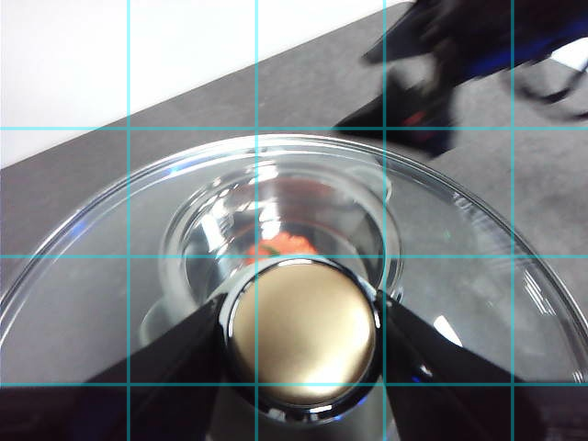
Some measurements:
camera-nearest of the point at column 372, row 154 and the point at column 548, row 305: the point at column 548, row 305
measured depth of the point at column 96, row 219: 17.8 cm
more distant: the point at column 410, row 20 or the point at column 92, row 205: the point at column 410, row 20
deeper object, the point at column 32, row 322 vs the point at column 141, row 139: the point at column 141, row 139
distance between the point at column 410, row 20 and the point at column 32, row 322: 31.8 cm
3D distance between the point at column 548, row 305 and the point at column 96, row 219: 19.0 cm
